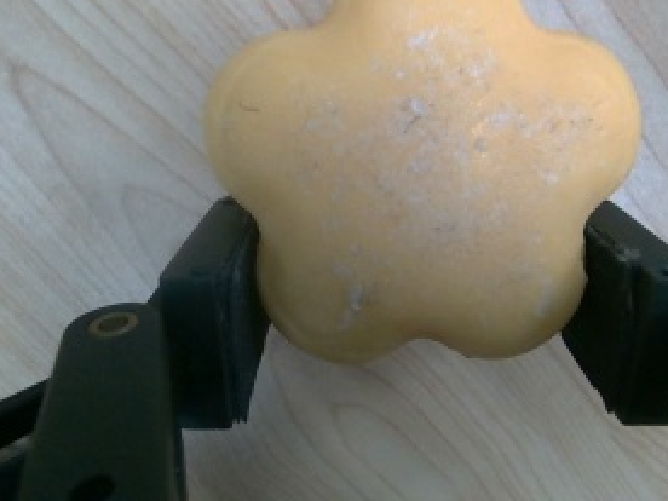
Prompt: how wide the yellow flower-shaped soap is? Round it.
Response: about 6 cm

Prompt: At what distance from the camera does the yellow flower-shaped soap appear? Round it.
Response: about 7 cm

